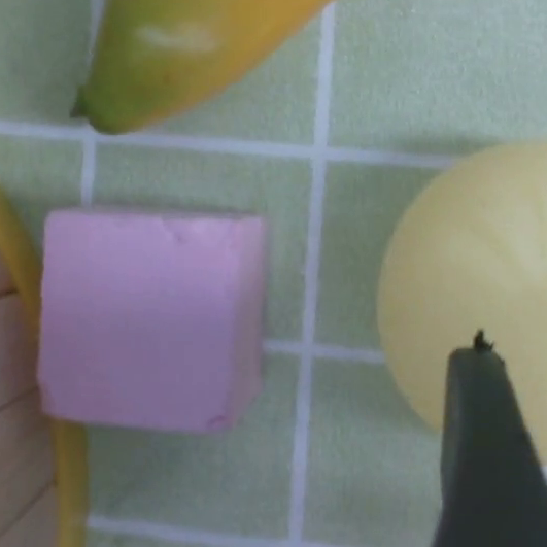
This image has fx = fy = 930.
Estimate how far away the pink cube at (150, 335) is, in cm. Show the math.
Real size ≈ 3.8 cm
Edge pixels: (147, 429), (156, 208)
Size in pixels = √((156 − 147)² + (429 − 208)²) = 221 px
Distance = focal length × real size / size in pixels = 930 × 3.8 / 221 = 16.0 cm
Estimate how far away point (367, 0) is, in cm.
19.1
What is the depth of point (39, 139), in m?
0.199
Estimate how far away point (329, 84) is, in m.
0.192
